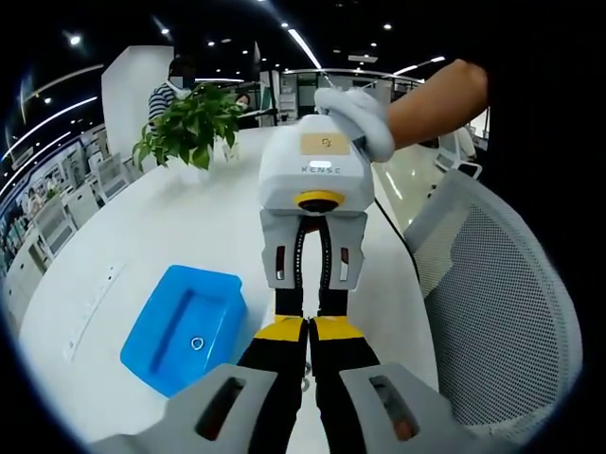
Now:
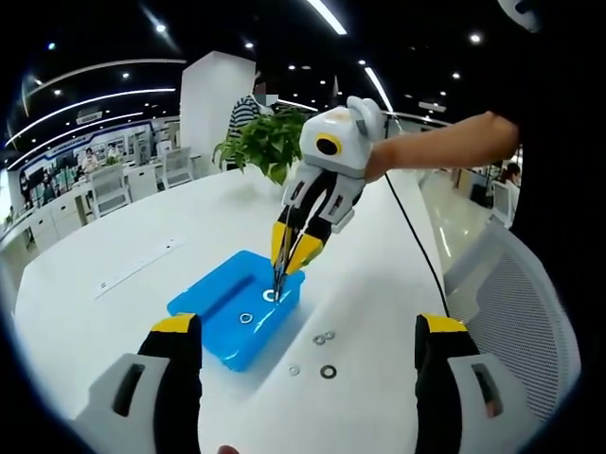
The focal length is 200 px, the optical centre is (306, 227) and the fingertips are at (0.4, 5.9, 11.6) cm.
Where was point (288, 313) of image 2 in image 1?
[239, 325]
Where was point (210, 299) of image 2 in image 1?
[157, 333]
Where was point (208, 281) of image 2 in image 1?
[149, 312]
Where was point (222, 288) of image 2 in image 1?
[164, 315]
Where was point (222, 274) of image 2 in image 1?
[160, 299]
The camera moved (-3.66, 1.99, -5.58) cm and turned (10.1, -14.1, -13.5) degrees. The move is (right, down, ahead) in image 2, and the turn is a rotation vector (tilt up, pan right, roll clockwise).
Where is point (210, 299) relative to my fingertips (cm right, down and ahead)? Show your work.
Same point in image 1: (157, 333)
Lens distortion: too large to triangulate
Estimated depth ≈ 26.3 cm
Right of the camera ≈ -14.5 cm
Down from the camera ≈ 10.8 cm
Offset = (right, down, depth) - fingertips = (-14.5, 10.8, 26.3) - (0.4, 5.9, 11.6) = (-14.9, 4.9, 14.7) cm
If I closed now, would that point be between the fingertips? no
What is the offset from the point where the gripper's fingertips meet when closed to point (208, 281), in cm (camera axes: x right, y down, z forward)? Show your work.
Same point in image 1: (149, 312)
Lens distortion: too large to triangulate
Estimated depth ≈ 25.9 cm
Right of the camera ≈ -14.3 cm
Down from the camera ≈ 7.8 cm
Offset = (right, down, depth) - fingertips = (-14.3, 7.8, 25.9) - (0.4, 5.9, 11.6) = (-14.7, 1.9, 14.3) cm
If I closed now, would that point be between the fingertips? no
